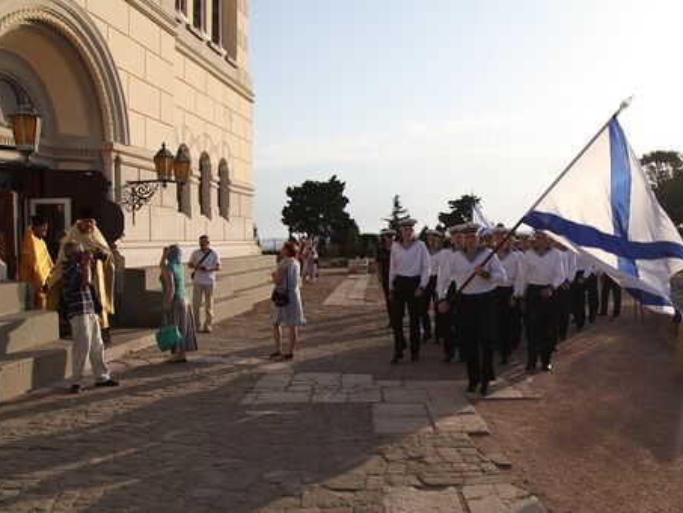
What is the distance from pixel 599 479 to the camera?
461 cm

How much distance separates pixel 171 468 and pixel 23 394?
3.08 metres

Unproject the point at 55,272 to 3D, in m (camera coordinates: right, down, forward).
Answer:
(-3.55, 0.20, 8.10)

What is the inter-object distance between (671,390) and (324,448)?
440 cm

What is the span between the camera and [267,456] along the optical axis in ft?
16.6

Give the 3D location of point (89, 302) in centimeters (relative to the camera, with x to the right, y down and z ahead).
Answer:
(-281, 51, 728)

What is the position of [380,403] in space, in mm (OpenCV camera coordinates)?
(413, 1542, 6683)

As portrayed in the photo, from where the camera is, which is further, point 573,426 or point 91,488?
point 573,426

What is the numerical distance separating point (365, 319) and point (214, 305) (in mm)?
3249

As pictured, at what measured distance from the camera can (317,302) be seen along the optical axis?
18.0 metres

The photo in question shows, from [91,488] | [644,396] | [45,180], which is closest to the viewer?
[91,488]

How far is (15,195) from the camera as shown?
33.9ft

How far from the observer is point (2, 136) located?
384 inches

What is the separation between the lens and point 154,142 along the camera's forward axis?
12.9 metres

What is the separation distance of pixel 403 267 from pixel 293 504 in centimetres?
533

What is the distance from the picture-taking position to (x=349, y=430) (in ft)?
18.8

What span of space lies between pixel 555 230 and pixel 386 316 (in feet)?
27.6

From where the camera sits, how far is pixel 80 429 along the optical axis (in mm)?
5811

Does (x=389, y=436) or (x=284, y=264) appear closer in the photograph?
(x=389, y=436)

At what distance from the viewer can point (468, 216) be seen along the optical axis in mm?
38514

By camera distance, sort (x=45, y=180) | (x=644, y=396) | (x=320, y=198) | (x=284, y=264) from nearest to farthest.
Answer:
(x=644, y=396) < (x=284, y=264) < (x=45, y=180) < (x=320, y=198)

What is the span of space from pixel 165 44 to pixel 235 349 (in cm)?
697

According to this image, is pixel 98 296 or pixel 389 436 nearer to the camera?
pixel 389 436
